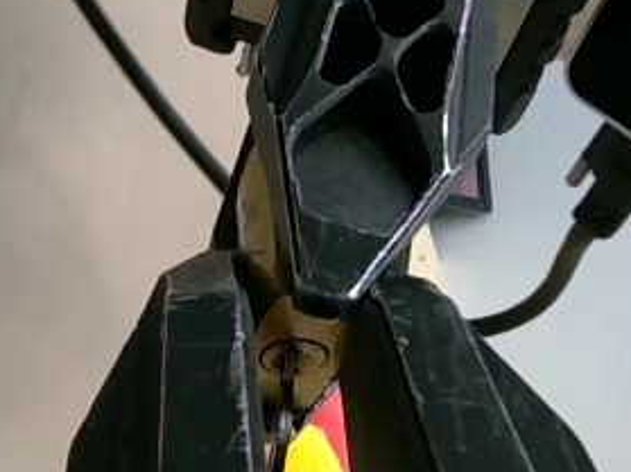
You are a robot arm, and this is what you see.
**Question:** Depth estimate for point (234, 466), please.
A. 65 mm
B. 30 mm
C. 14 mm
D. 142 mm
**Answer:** A

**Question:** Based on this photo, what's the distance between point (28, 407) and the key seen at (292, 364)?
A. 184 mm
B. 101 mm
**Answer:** A

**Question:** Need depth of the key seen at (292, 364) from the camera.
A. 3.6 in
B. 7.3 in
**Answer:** A

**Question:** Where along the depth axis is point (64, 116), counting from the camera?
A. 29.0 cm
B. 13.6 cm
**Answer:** A

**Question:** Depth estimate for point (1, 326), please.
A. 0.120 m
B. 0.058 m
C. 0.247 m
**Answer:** C

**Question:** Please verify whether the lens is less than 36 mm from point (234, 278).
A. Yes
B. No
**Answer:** B

